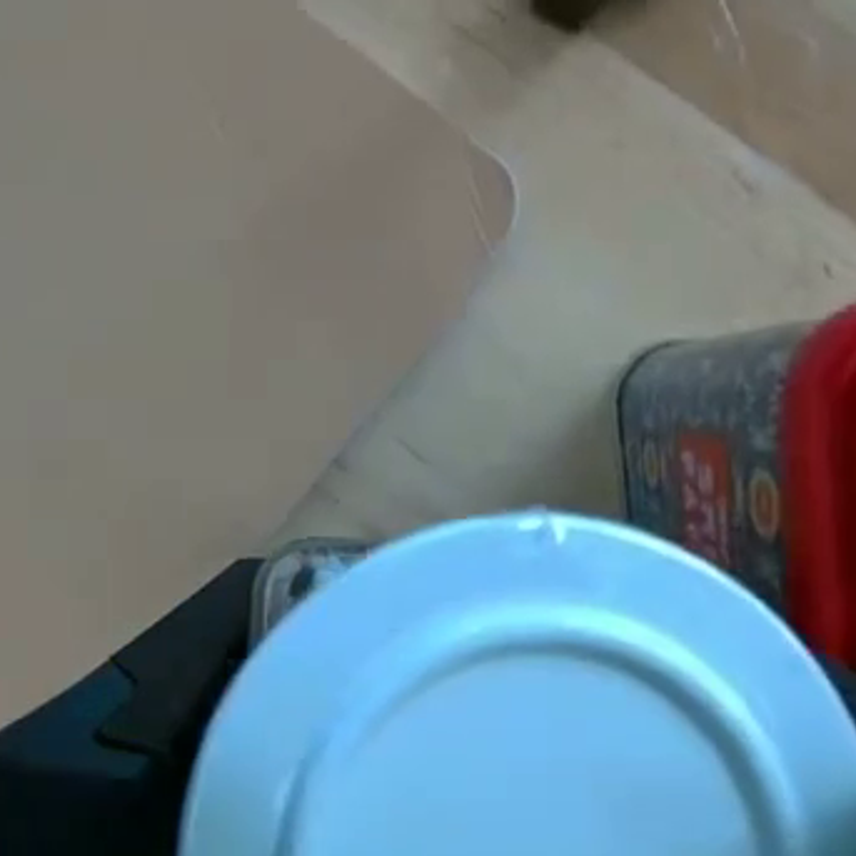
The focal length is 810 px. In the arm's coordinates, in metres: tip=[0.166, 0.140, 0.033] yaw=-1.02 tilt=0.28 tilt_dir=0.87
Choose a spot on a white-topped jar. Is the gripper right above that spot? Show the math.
White-topped jar: pixel (545, 707)
Spot straight below the gripper: (440, 592)
Error right in the image ≈ 0.006 m
Error up in the image ≈ 0.007 m, after correcting for the viewing angle (in raw pixels, the point is below the landing spot)
Image right, in the arm's axes = (cos(yaw), sin(yaw)) = (cos(-1.02), sin(-1.02)) = (0.523, -0.852)
Image up, in the arm's axes = (-sin(yaw), cos(yaw)) = (0.852, 0.523)
Move = error right × image right + error up × image up = 0.006 × (0.523, -0.852) + 0.007 × (0.852, 0.523) = (0.009, -0.001) m
Target = tip + move = (0.166, 0.140) + (0.009, -0.001) = (0.175, 0.139) m
Length of the move = √(0.009² + (-0.001)²) = 0.009 m
Lined up (within 0.02 m)? 0.009 < 0.02, so yes
